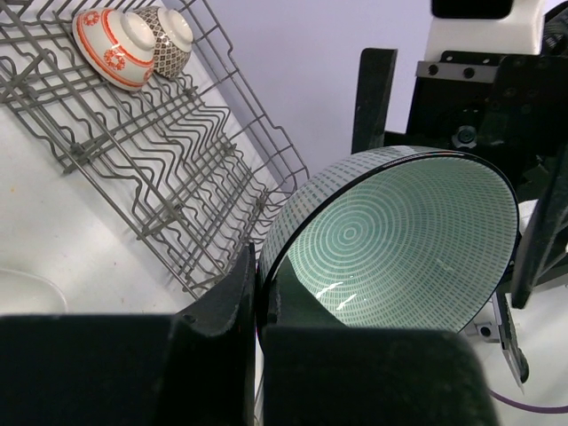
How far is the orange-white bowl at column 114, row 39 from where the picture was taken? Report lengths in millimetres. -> The depth is 433mm.
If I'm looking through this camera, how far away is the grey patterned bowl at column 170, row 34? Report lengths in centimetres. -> It's about 53.5cm away.
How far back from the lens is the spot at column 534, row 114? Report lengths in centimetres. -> 18.4cm from the camera.
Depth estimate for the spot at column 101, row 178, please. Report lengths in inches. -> Somewhere near 16.1in.
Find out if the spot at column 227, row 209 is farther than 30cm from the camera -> yes
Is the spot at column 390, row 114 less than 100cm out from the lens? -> yes
